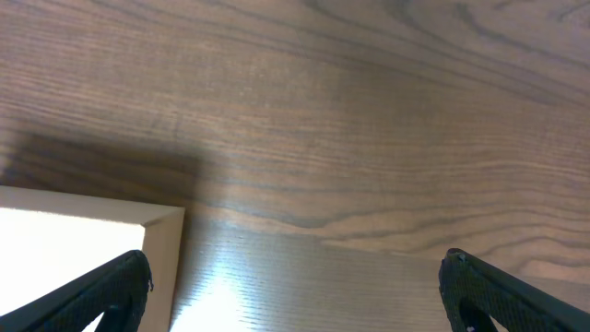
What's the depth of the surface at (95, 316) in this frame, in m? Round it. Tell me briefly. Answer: In this image, the depth of the surface at (95, 316) is roughly 0.07 m.
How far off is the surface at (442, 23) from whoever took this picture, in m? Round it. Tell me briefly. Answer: The surface at (442, 23) lies at roughly 0.33 m from the camera.
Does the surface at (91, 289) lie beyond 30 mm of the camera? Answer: Yep
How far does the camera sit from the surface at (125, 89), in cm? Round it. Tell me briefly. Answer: The estimated depth of the surface at (125, 89) from the camera is 31 cm.
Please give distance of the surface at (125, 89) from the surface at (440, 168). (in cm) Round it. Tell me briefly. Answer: The 3D distance between the surface at (125, 89) and the surface at (440, 168) comes to 34 cm.
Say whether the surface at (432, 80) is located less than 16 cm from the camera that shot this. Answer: Nope
